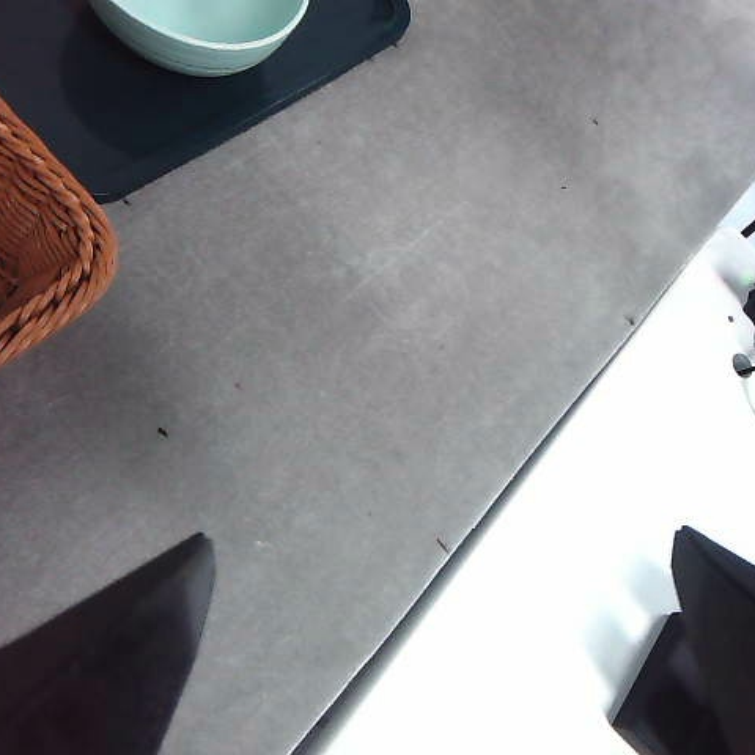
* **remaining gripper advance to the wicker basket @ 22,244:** 213 mm
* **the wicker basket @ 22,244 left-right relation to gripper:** left
